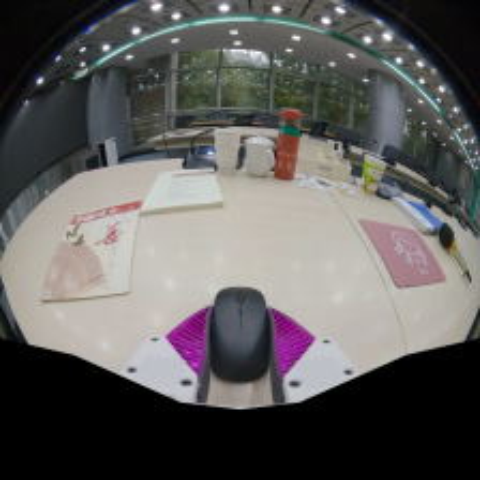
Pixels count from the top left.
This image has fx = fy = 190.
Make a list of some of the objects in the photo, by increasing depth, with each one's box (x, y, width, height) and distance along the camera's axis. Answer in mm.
- red thermos bottle: [274, 107, 28, 73]; 437 mm
- white notebook: [141, 169, 82, 45]; 440 mm
- green snack cup: [362, 154, 24, 41]; 457 mm
- white cup: [214, 129, 26, 47]; 477 mm
- white lidded mug: [244, 137, 30, 41]; 506 mm

